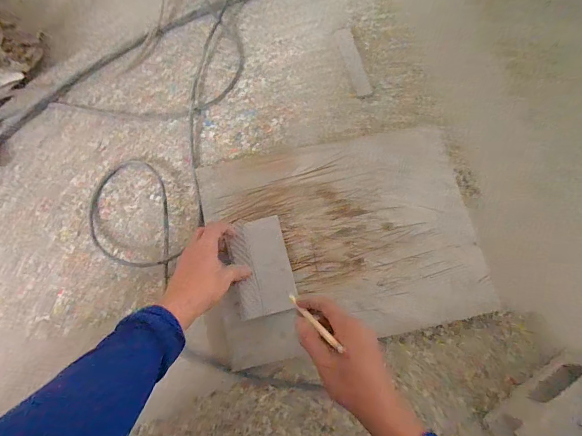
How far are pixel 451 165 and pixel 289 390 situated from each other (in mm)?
460

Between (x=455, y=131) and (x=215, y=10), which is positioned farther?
(x=215, y=10)

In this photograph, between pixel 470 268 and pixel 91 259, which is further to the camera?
pixel 91 259

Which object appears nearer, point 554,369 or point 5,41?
point 554,369

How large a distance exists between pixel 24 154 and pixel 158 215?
0.915 ft

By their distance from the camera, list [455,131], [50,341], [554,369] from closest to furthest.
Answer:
[554,369] < [50,341] < [455,131]

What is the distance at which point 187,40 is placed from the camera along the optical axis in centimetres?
65.5

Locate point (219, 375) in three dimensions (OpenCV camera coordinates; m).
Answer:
(-0.108, 0.241, 0.496)

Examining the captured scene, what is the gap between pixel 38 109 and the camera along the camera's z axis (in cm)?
62.7

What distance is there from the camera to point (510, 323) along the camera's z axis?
494 millimetres

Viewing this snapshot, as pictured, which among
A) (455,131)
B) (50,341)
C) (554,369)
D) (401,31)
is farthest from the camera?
(401,31)

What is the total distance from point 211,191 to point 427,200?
1.173 feet

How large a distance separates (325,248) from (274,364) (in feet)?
0.648

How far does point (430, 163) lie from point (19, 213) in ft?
2.340

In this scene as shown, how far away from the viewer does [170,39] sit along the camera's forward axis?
2.149ft

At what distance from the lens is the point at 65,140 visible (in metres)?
0.616

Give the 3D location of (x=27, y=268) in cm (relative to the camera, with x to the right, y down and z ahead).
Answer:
(-43.5, 8.3, 55.5)

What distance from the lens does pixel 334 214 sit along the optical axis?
53.7 centimetres

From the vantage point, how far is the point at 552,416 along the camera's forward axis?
39.8cm

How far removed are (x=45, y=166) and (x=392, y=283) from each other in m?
0.636

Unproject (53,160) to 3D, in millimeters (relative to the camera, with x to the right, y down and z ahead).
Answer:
(-426, -103, 606)

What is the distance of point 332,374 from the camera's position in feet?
1.111

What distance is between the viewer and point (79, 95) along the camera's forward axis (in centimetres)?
63.6
